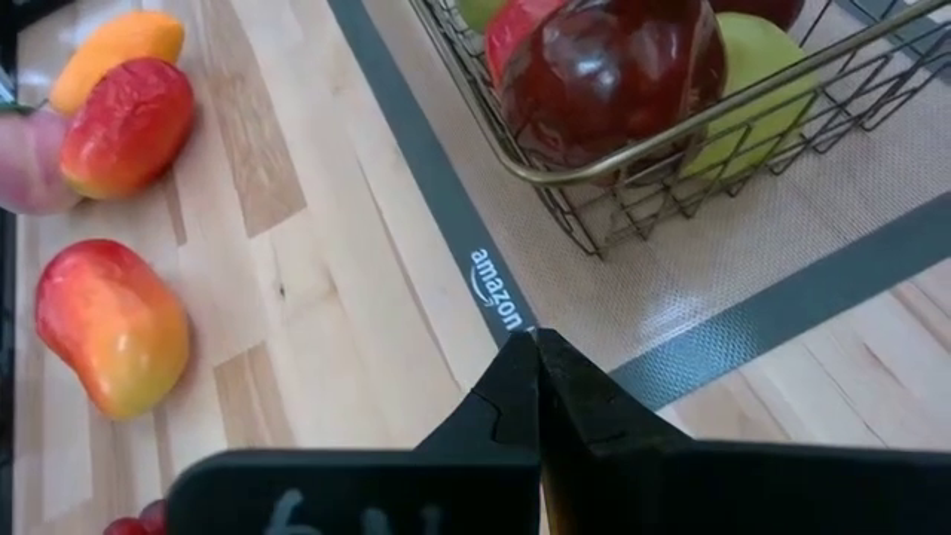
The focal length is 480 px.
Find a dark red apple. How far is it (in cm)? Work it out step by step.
Location: (615, 67)
Edge pixels: (503, 114), (715, 24)
Apparent size = √((715 − 503)² + (114 − 24)²) = 230 px
Physical size ≈ 7.9 cm
Depth = focal length × physical size ÷ apparent size = 480 × 7.9 ÷ 230 = 16.5 cm
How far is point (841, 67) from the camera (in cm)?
26.8
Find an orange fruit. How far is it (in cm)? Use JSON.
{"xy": [143, 34], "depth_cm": 36.2}
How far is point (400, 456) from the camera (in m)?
0.036
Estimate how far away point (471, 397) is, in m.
0.073
